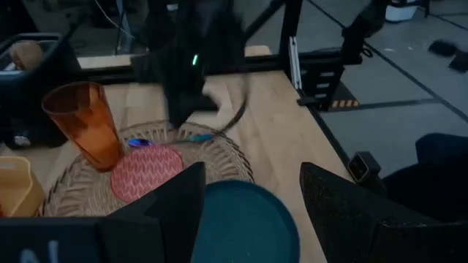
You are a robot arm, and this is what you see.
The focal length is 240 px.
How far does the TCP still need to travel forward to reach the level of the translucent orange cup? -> Around 259 mm
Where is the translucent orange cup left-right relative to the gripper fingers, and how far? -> 249 mm to the left
